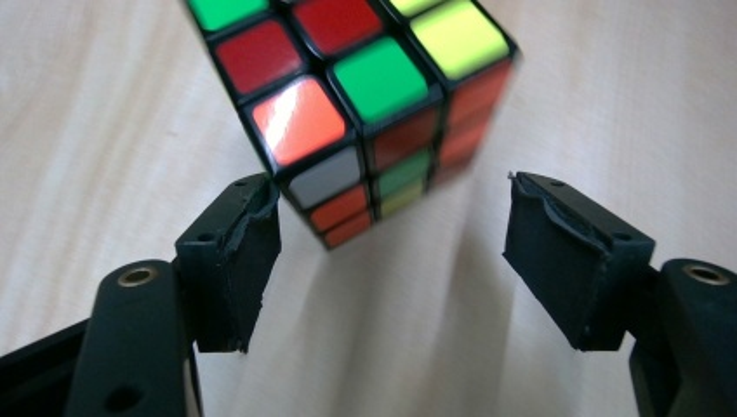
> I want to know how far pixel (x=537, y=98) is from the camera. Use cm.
13.6 cm
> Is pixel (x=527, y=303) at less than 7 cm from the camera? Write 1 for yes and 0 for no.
0
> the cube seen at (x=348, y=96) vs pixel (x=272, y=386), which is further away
pixel (x=272, y=386)
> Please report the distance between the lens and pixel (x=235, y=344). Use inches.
2.8 in
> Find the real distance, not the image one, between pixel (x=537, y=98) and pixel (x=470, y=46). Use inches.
2.6 in
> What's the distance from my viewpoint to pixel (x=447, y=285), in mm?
116 mm
